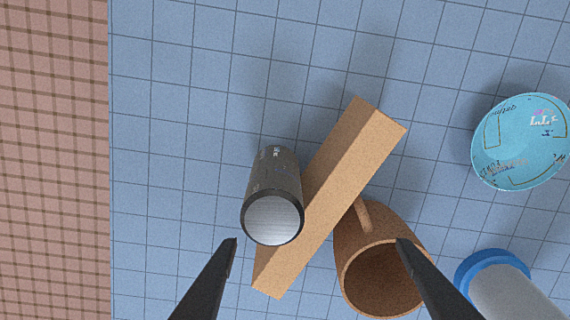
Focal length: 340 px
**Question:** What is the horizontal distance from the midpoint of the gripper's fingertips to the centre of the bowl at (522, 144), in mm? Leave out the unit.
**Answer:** 239

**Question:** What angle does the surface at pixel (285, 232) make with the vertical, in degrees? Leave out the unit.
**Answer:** 90

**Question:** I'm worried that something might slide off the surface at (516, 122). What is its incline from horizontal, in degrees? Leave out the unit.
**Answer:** 0

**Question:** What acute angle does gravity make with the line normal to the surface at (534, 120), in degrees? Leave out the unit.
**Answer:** 36

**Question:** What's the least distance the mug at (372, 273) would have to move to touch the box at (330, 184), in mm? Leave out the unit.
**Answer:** 4

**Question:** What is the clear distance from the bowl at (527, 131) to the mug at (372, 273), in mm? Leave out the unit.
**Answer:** 93

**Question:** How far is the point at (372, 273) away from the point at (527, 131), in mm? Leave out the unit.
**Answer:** 240

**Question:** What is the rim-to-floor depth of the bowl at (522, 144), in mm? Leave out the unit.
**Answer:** 28

